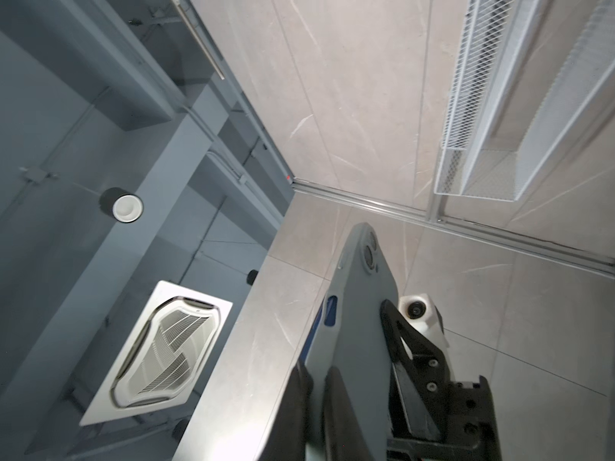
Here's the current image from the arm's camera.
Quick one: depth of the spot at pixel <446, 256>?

30.3 in

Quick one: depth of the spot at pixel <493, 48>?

13.1 in

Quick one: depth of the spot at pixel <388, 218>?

34.3 in

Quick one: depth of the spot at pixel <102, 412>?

69.7 in

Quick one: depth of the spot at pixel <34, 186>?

72.4 in

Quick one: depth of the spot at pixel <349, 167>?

30.7 in

